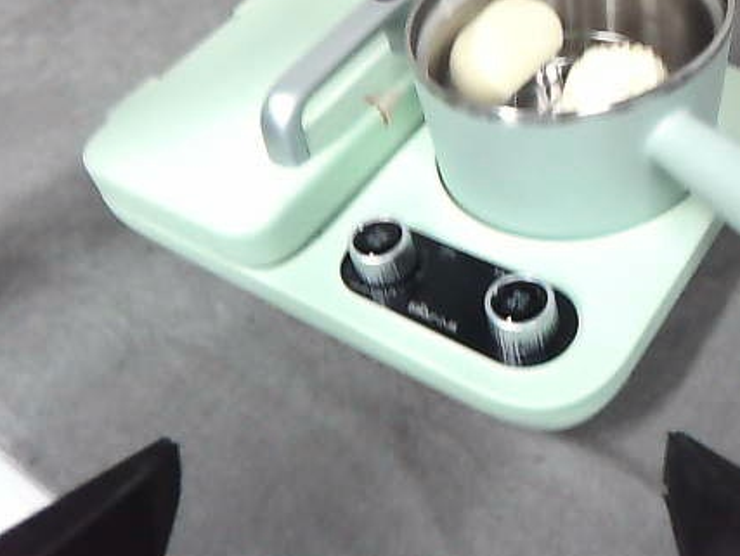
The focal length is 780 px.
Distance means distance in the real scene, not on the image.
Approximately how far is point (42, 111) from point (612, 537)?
582 millimetres

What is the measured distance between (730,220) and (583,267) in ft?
0.26

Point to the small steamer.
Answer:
[572, 158]

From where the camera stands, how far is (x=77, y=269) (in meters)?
0.56

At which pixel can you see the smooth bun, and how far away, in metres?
[508,47], 0.404 metres

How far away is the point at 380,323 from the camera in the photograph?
393 mm

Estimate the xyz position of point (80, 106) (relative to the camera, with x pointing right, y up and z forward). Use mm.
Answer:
(-245, 146, 684)

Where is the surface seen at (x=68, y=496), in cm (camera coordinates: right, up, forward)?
(-3.9, -2.8, 10.5)

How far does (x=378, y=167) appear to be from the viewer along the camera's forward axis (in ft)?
1.51

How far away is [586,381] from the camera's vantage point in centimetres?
34.3

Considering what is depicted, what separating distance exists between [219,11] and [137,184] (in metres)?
0.33

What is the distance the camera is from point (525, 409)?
34.5 centimetres

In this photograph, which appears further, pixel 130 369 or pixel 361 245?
pixel 130 369

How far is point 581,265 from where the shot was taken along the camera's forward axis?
383 mm

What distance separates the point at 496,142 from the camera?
358 mm

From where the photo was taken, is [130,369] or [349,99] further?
[130,369]

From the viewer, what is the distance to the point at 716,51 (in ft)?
1.10

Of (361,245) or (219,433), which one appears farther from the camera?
(219,433)

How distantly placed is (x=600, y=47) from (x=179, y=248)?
27.0cm

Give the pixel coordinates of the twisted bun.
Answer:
[610, 77]
